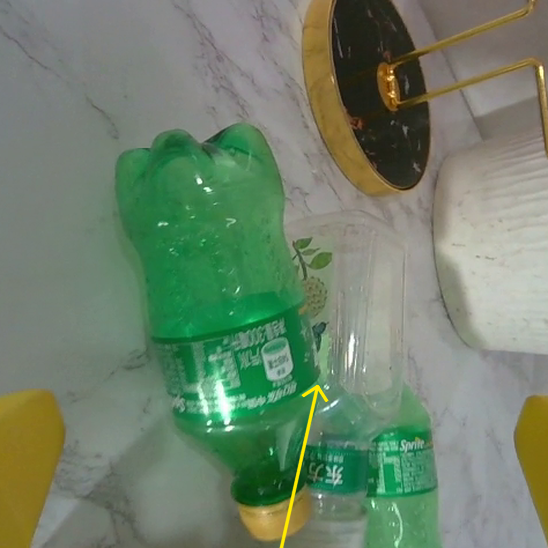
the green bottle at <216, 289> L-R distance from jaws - 2.5 centimetres to the left.
